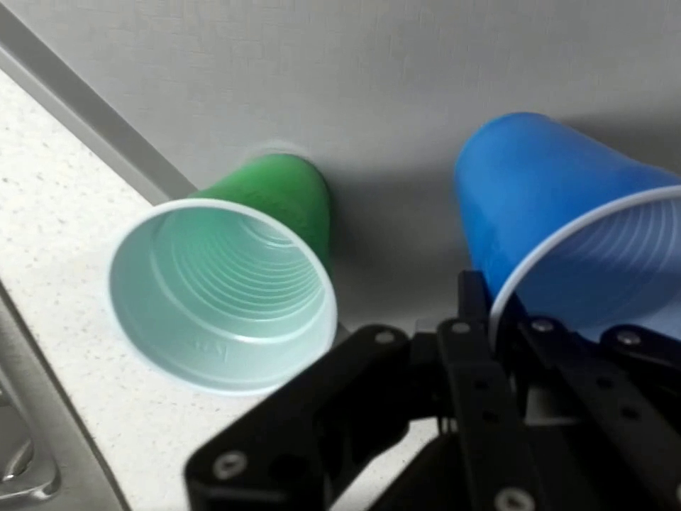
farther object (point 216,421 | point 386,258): point 216,421
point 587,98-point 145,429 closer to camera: point 587,98
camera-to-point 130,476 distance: 43.9 centimeters
